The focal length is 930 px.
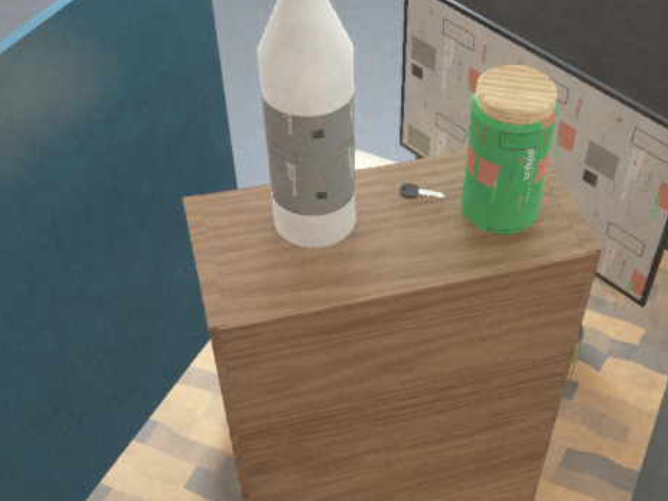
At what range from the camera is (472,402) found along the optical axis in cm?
97.2

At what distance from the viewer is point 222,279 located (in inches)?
32.78

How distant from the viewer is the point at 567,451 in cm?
138.4

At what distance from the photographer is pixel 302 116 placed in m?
0.750

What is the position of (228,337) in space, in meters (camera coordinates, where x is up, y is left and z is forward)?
(-0.074, 0.089, 0.802)

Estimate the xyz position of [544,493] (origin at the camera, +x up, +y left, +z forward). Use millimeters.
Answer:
(-359, -311, 1336)

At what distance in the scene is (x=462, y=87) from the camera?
4.969ft

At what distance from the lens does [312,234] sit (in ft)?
2.773

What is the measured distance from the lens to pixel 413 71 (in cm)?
159.3

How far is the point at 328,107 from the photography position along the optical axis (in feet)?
2.454

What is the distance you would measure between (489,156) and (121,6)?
98.2 cm

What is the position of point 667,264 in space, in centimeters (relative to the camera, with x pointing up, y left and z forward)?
(-2.6, -61.2, 164.8)

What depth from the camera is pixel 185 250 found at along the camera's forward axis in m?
2.047
